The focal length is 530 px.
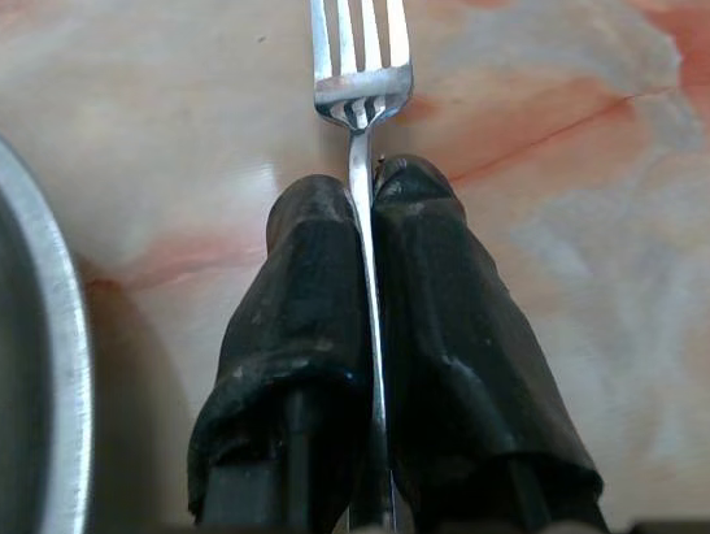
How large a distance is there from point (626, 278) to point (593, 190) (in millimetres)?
24

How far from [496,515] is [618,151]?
96 millimetres

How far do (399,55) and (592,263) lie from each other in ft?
0.211

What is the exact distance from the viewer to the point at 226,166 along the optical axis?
128 millimetres

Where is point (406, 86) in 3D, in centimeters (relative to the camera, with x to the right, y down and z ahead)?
(1.1, -4.0, 11.6)

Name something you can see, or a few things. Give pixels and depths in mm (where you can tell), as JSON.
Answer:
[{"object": "plate", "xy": [52, 331]}, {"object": "fork", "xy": [357, 85], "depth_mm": 115}]

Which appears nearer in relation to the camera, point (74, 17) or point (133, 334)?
point (133, 334)

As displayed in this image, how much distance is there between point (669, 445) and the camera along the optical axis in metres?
0.093

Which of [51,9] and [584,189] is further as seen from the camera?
[51,9]

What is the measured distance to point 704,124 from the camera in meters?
0.131

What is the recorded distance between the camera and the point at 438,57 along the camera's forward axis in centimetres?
14.5

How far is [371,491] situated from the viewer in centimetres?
7.0

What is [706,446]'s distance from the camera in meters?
0.092

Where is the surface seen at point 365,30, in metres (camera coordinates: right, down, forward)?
(0.002, -0.057, 0.125)

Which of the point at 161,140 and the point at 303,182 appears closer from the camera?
the point at 303,182

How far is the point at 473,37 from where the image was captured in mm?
150

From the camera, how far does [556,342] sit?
0.103 m
